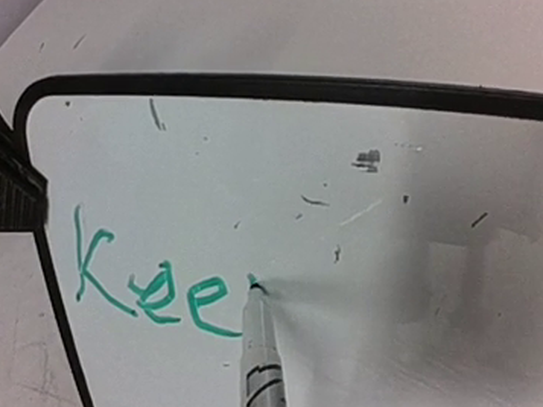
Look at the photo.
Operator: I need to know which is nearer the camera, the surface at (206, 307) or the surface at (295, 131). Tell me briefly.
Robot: It's the surface at (295, 131).
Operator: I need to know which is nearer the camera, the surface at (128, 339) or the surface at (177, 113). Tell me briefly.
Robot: It's the surface at (177, 113).
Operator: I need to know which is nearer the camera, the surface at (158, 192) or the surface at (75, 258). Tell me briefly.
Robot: It's the surface at (158, 192).
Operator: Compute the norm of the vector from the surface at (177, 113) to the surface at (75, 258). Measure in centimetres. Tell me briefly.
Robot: Roughly 7.4 cm.
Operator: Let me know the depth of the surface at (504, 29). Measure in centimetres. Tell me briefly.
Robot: Roughly 39.4 cm.
